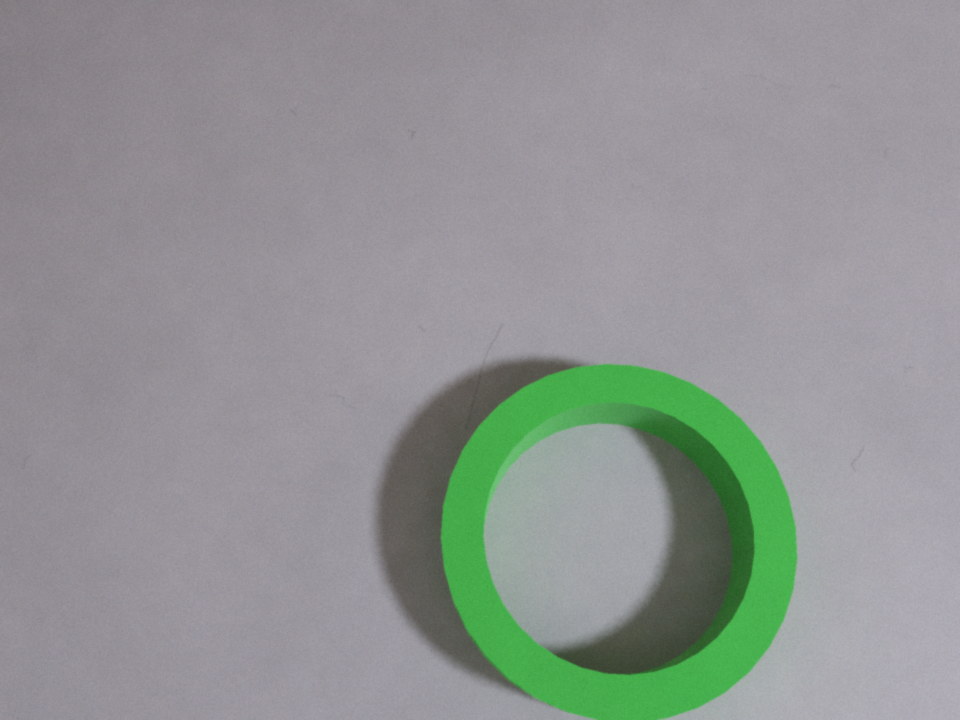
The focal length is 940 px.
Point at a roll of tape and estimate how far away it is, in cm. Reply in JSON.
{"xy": [731, 480], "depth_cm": 27.4}
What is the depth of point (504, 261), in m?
0.316
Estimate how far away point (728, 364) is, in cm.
30.5
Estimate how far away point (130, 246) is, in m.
0.318
